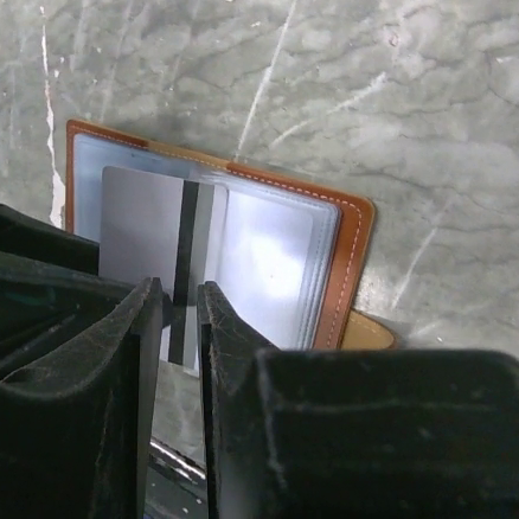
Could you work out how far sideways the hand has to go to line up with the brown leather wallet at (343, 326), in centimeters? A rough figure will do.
Right: 6cm
